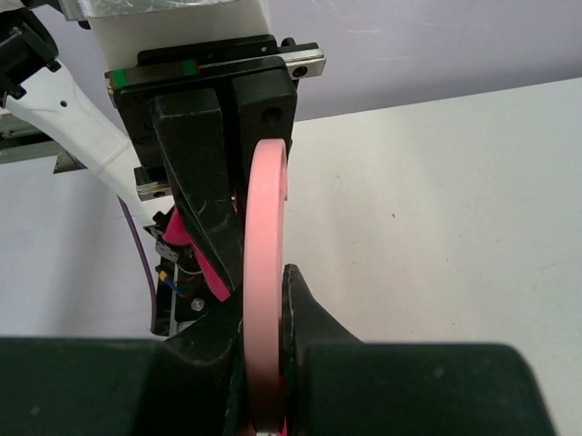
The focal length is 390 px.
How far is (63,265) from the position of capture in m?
0.643

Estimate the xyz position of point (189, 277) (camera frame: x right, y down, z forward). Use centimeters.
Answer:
(-15.1, 8.8, 57.4)

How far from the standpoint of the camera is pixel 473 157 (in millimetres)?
655

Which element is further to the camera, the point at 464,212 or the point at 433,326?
the point at 464,212

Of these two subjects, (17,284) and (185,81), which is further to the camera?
(17,284)

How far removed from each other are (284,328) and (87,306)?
0.602m

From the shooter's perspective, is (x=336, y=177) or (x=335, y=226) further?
(x=336, y=177)

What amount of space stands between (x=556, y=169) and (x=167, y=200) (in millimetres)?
602

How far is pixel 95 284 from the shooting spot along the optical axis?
0.610 m

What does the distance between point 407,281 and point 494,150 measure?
303 millimetres

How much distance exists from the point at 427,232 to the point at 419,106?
29.2 centimetres

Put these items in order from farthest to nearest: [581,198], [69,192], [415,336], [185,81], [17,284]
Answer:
[69,192]
[17,284]
[581,198]
[415,336]
[185,81]

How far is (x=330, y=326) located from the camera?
3.40 inches

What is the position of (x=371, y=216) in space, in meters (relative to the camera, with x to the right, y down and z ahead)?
(0.128, -0.003, 0.614)

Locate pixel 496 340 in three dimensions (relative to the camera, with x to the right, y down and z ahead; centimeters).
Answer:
(26.0, 15.4, 47.7)

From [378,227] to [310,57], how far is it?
0.472 meters

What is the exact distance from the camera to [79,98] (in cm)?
41.8

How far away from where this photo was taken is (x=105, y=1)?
3.30 inches

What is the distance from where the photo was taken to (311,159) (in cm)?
70.2

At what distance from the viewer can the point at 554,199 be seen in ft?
1.920

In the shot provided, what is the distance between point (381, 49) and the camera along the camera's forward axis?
0.696 meters

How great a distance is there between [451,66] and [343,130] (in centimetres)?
23.9

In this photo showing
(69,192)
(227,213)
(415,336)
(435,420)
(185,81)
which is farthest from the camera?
(69,192)
